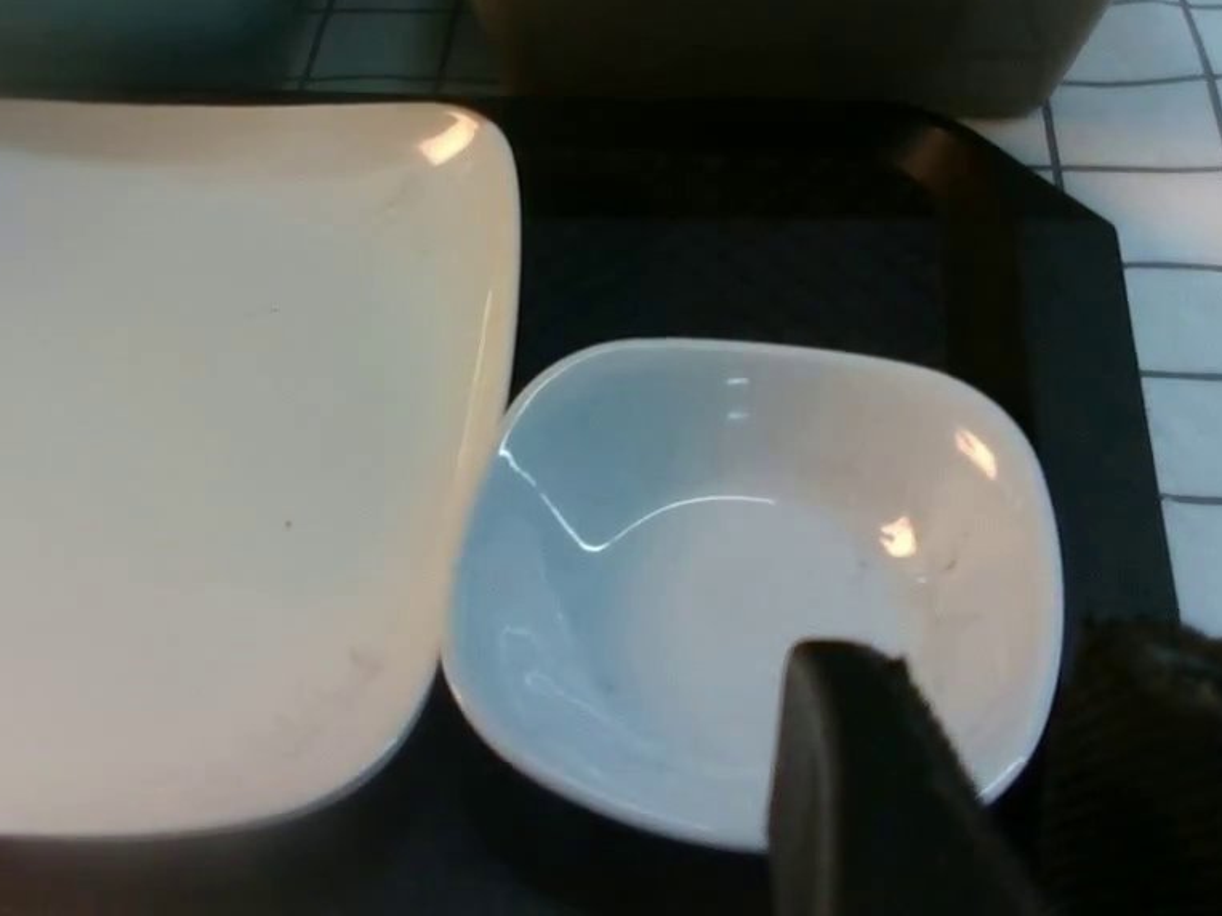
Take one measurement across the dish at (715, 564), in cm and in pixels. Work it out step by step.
Real size ≈ 12.7 cm
Edge pixels: (461, 555), (1060, 641)
Apparent size = sqrt((1060 - 461)^2 + (641 - 555)^2) = 605 px
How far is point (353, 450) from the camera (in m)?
0.39
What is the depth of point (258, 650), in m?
0.35
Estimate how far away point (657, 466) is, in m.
0.36
